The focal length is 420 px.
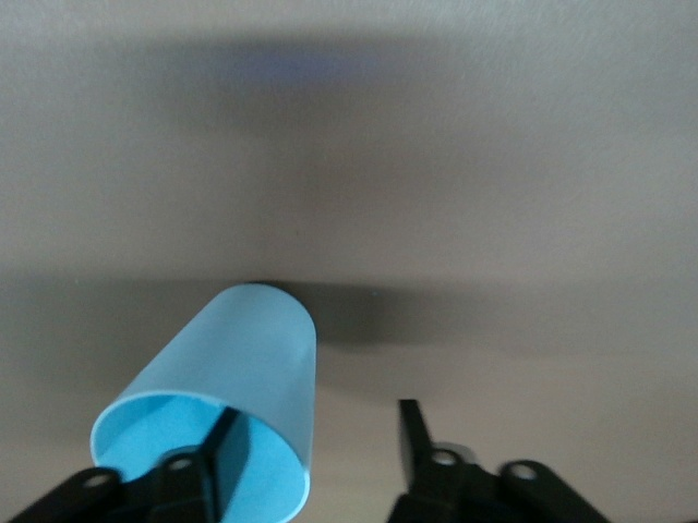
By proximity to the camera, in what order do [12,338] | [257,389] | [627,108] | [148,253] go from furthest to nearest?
[12,338] → [148,253] → [627,108] → [257,389]

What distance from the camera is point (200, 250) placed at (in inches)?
7.76

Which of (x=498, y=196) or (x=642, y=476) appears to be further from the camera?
(x=642, y=476)

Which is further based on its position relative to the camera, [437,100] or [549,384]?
[549,384]

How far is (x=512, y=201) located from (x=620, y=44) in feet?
0.212

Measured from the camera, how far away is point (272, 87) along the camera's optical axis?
0.531 feet

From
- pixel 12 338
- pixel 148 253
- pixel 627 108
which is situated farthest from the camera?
pixel 12 338

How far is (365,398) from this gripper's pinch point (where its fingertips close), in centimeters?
7.2

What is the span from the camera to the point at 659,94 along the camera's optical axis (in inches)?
6.01

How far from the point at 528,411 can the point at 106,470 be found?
20.0 cm

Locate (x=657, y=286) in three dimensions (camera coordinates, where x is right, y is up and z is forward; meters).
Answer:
(0.137, -0.010, 0.187)

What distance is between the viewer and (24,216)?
196mm

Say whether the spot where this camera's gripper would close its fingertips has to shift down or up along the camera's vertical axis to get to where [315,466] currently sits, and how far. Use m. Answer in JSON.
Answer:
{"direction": "down", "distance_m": 0.067}

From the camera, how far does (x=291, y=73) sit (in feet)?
0.522

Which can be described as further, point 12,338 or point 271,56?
point 12,338

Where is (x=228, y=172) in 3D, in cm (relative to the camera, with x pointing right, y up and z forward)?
(-5.2, 3.8, 17.9)

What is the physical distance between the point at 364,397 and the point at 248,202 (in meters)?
0.122

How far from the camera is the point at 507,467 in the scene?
10.7 cm

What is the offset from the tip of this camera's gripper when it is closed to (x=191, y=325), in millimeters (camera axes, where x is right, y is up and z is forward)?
(-53, 35, 4)

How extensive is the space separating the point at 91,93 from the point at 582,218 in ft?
0.683

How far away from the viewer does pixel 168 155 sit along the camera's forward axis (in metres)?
0.177

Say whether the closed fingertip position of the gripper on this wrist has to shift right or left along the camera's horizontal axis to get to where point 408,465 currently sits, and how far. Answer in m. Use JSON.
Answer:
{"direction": "right", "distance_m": 0.028}

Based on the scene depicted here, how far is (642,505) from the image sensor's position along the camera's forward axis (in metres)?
0.254

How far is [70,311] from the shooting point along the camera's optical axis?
0.220 m

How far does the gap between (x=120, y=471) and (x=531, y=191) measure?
171 mm

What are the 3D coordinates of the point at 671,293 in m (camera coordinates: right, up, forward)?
(0.144, -0.014, 0.189)

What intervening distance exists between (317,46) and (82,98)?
9.9 cm
